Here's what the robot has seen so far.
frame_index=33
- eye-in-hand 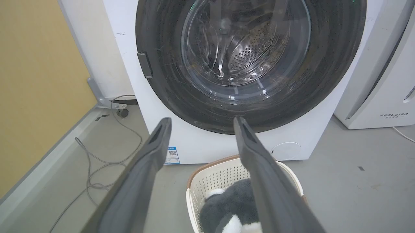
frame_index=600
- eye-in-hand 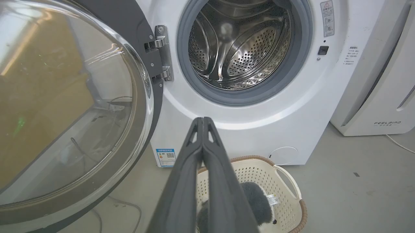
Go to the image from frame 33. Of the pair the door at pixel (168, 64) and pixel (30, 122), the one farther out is pixel (30, 122).
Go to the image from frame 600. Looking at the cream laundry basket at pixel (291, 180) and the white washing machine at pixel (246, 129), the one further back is the white washing machine.
